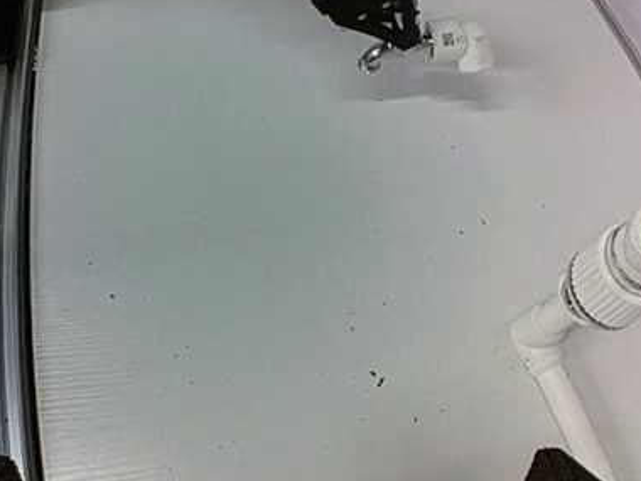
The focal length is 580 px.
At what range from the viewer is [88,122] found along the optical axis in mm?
489

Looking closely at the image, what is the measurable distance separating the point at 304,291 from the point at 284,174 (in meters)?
0.107

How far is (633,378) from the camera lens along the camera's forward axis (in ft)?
1.549

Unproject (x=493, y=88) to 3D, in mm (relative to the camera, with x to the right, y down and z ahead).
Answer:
(186, -159, 588)

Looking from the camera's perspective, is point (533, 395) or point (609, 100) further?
point (609, 100)

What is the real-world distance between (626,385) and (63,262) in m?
0.495

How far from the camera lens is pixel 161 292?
1.430 ft

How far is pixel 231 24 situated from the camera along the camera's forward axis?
56.5cm

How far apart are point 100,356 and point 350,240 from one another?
22.0cm

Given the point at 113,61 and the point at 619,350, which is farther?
the point at 113,61

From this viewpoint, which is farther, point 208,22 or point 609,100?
point 609,100

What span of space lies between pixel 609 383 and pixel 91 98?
0.538 metres

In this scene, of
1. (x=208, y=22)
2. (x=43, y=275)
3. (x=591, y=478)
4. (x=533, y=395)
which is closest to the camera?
(x=591, y=478)

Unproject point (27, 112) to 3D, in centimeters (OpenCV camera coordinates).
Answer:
(-26.9, -11.6, 47.9)

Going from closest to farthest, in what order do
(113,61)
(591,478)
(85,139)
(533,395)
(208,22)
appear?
(591,478) → (533,395) → (85,139) → (113,61) → (208,22)

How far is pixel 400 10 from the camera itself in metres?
0.402

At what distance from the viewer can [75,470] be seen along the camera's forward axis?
0.368 meters

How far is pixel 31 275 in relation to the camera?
1.380 ft

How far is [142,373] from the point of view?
1.335 ft

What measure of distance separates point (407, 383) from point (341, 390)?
52mm

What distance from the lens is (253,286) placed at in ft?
1.481

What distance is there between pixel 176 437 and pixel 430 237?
10.47 inches

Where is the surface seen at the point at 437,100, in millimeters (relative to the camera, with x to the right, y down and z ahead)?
(119, -139, 566)
